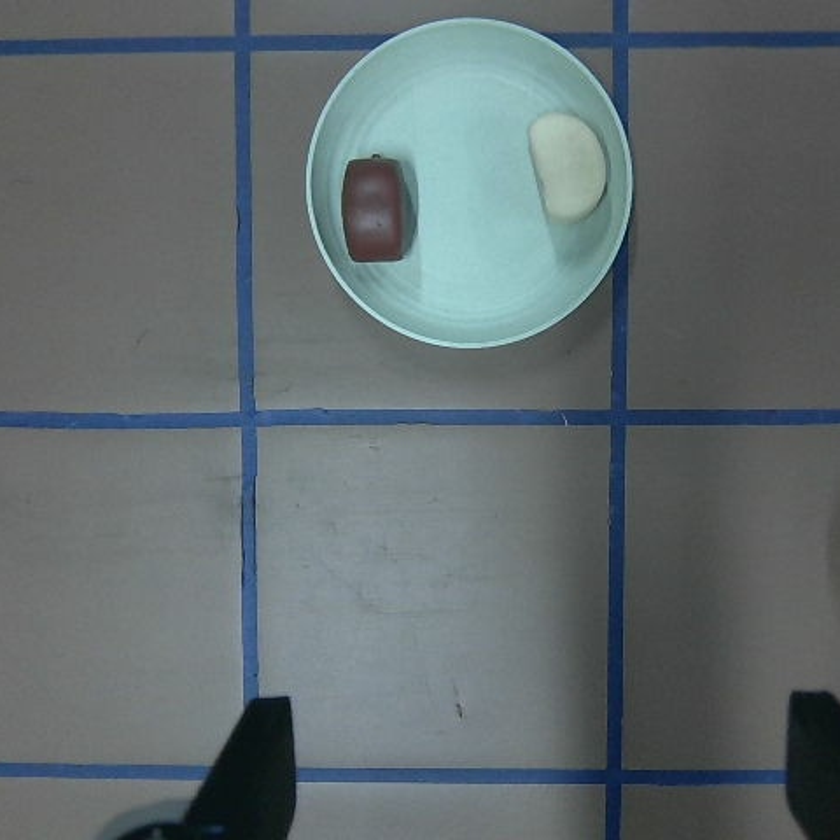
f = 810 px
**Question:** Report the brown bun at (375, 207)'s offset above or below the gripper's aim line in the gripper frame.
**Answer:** You'd move 0.151m up.

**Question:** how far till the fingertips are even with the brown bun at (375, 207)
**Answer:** Roughly 0.337m.

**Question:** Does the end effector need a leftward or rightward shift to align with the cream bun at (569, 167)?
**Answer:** My answer: right.

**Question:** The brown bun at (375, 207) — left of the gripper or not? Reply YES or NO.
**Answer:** YES

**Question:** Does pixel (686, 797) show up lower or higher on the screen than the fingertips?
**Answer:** Pixel (686, 797) is lower in the picture.

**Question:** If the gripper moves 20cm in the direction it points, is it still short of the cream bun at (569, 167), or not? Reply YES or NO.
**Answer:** YES

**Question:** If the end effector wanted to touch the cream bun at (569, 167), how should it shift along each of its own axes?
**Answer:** Shift 0.045m right, 0.174m up and 0.336m forward.

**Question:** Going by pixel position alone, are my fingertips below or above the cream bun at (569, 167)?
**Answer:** The fingertips appear below the cream bun at (569, 167) in the photo.

